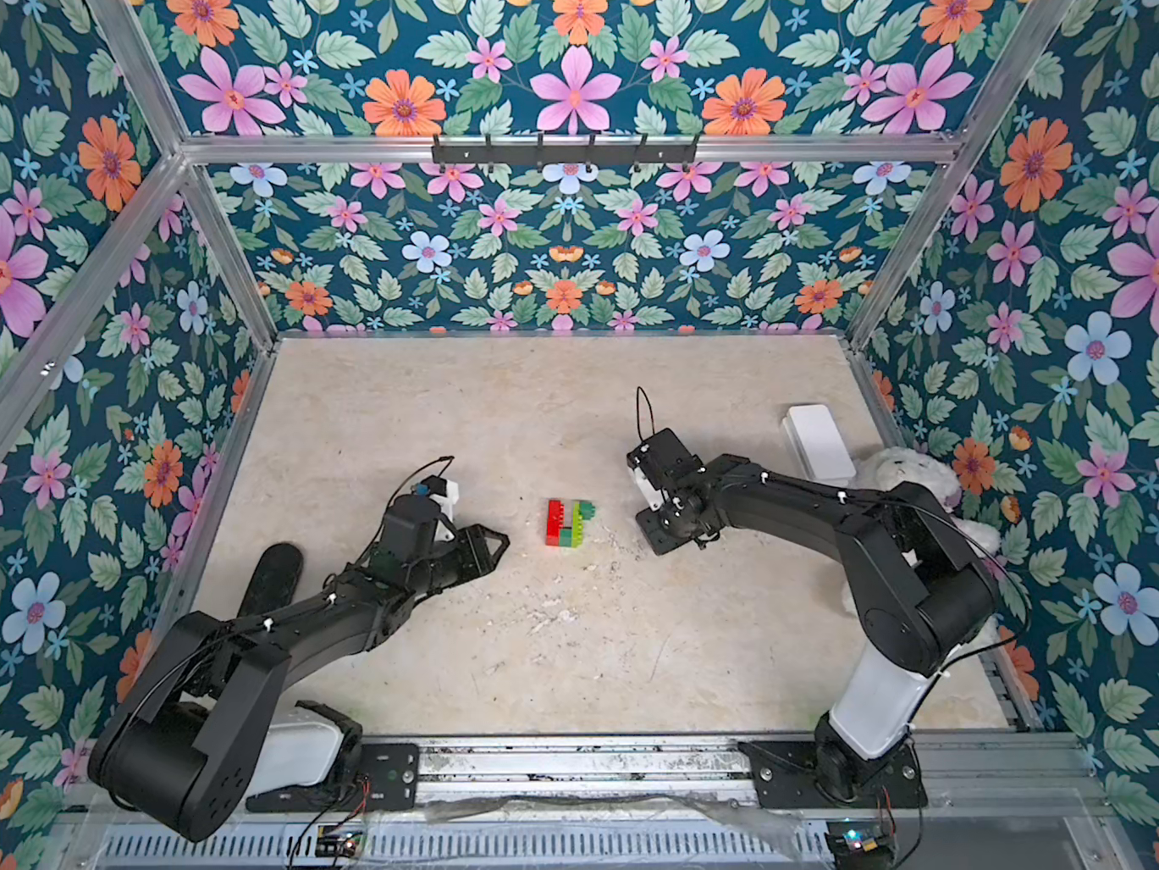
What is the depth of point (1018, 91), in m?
0.864
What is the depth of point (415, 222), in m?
1.072
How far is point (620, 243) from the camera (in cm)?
111.2
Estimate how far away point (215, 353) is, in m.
1.102
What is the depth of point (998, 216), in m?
0.906
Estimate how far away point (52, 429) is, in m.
0.737
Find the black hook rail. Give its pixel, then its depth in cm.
(441, 154), 93.1 cm
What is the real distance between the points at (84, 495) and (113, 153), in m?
0.453
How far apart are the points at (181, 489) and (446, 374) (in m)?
0.474
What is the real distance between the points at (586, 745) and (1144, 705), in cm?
63.5
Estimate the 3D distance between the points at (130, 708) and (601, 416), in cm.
79.6
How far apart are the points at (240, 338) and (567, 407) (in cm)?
64.1
